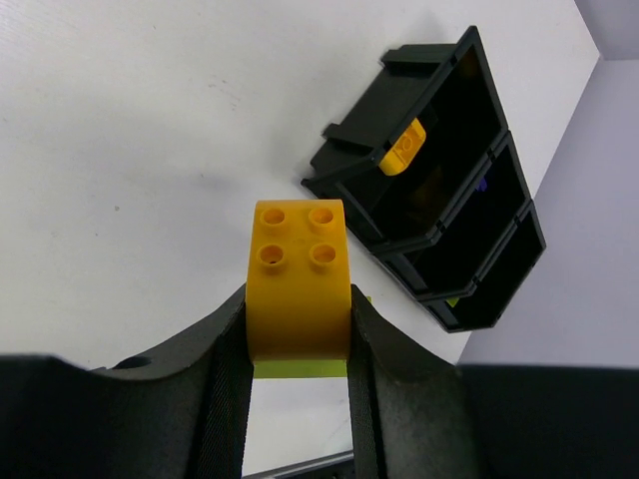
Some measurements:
Need the orange-yellow brick seen at [298, 281]'s length.
The overall length of the orange-yellow brick seen at [298, 281] works out to 55 mm.
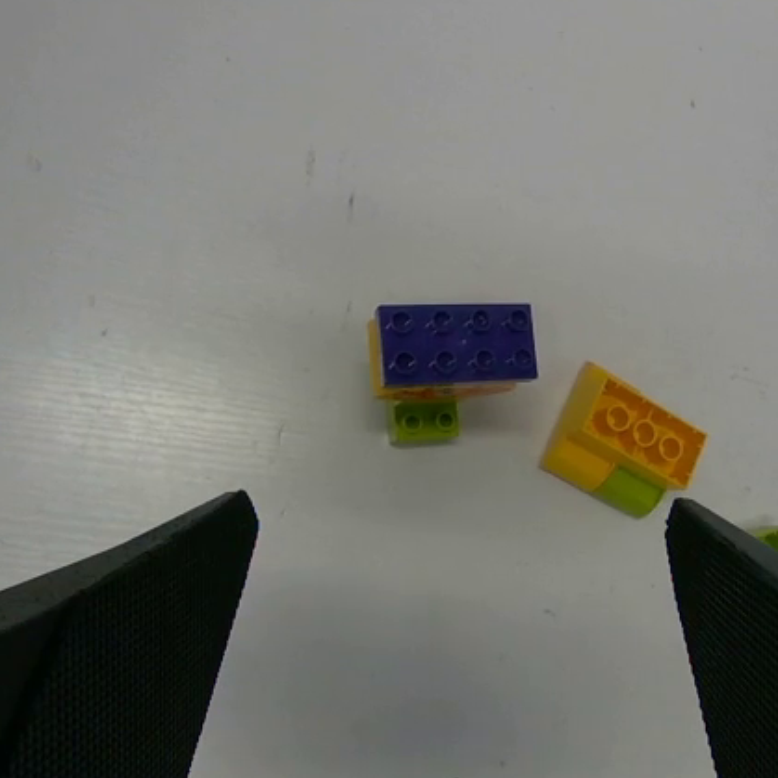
Need the blue-purple lego seen at [440, 344]'s length.
The overall length of the blue-purple lego seen at [440, 344] works out to 62 mm.
